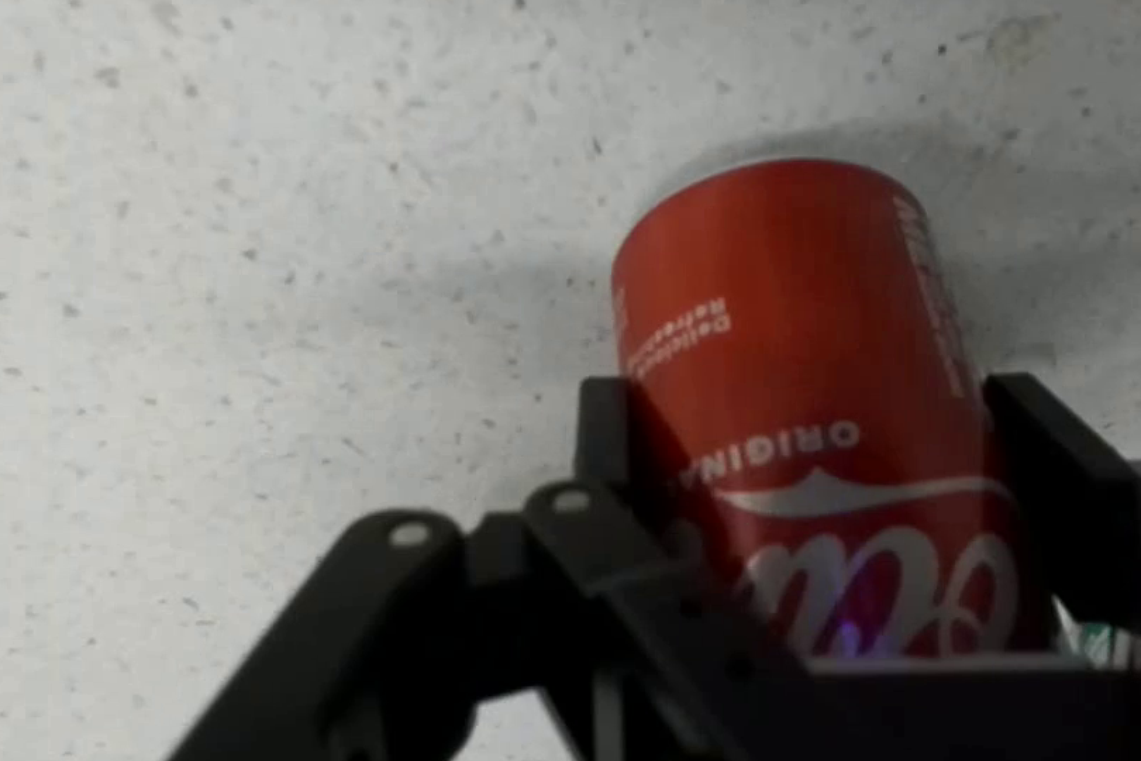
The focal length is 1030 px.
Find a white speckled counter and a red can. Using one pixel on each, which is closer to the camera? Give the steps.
White speckled counter: pixel (134, 248), depth ≈ 18.0 cm
Red can: pixel (788, 275), depth ≈ 15.3 cm
Depths: 15.3 < 18.0
Answer: red can
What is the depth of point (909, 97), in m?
0.175
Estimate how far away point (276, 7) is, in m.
0.155
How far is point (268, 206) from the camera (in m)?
0.177
